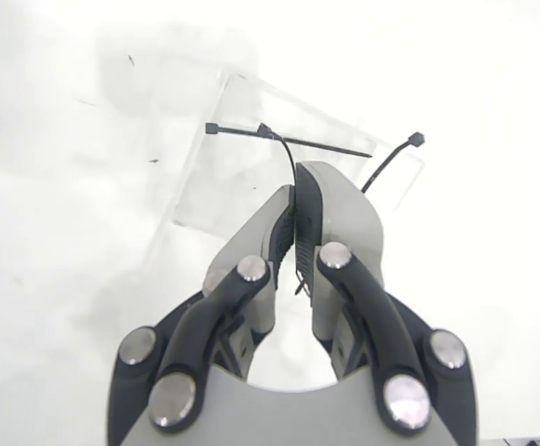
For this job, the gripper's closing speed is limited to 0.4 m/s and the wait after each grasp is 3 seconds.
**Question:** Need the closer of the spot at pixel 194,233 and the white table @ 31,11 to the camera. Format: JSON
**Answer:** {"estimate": "white table @ 31,11"}

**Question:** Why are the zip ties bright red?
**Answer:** They aren't red; they're black.

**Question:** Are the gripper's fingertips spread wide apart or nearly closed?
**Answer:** Nearly closed.

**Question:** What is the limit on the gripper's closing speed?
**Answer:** 0.4 m/s

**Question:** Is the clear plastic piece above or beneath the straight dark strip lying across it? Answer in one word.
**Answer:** Beneath

